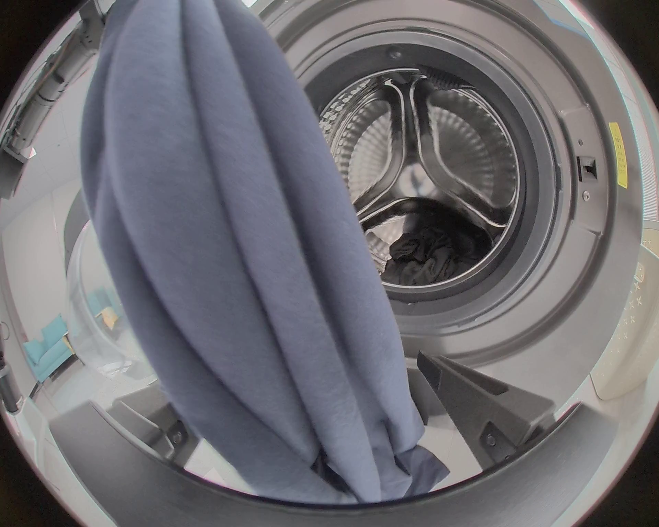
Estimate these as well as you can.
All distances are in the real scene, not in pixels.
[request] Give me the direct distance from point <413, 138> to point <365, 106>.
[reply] 15.9 centimeters
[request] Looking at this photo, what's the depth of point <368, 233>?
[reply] 50.4 centimeters
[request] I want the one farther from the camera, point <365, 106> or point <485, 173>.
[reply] point <365, 106>
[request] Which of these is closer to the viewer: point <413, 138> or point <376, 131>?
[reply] point <413, 138>
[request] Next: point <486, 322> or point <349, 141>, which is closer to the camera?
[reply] point <486, 322>
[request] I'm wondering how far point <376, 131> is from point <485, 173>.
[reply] 27.3 centimeters
